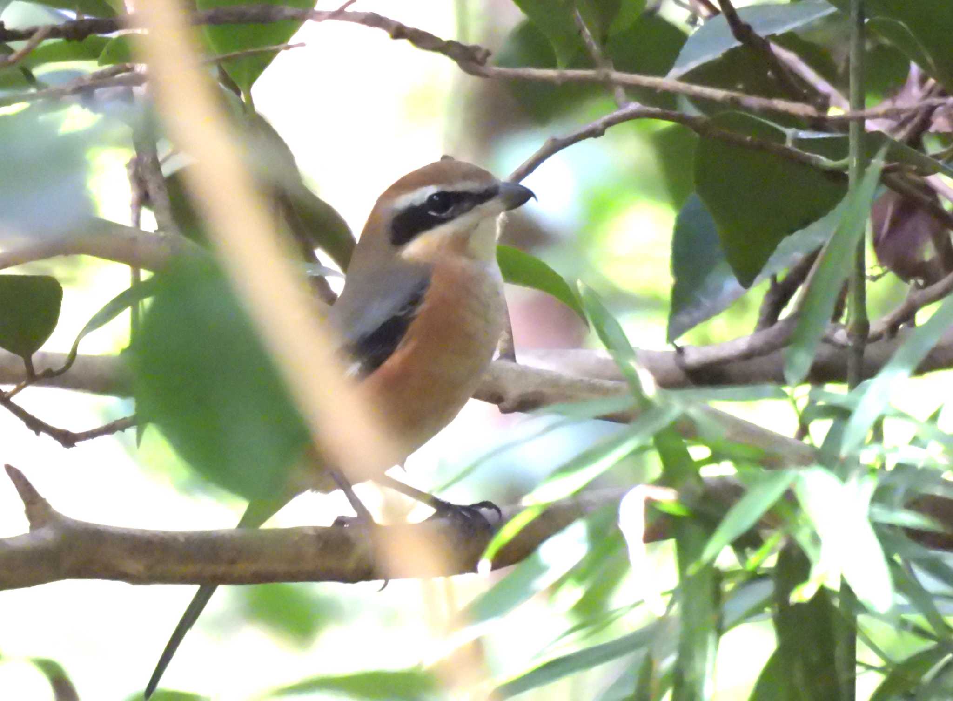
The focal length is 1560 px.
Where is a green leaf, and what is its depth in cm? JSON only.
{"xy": [214, 384], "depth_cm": 36.5}
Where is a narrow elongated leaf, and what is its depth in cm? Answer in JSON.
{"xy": [830, 277], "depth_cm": 41.7}
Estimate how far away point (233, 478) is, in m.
0.369
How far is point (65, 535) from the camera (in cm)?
43.7
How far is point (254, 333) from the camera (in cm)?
37.0
